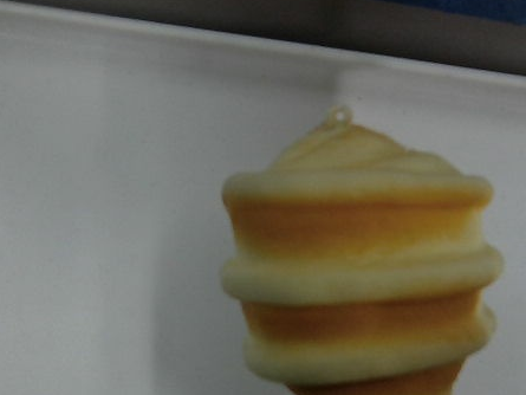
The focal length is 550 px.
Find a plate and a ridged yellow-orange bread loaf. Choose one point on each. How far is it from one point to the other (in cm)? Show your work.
Plate: at (96, 133), depth ~ 18.0 cm
Ridged yellow-orange bread loaf: at (358, 272), depth ~ 10.6 cm
Difference in the image plane ~ 8.9 cm
Depth difference = 18.0 - 10.6 = 7.4 cm
Straight-line distance = sqrt(difference in the image plane**2 + depth difference**2) = sqrt(8.9**2 + 7.4**2) = 11.6 cm
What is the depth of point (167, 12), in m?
0.171
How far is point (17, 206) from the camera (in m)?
0.187
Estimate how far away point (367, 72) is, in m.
0.173
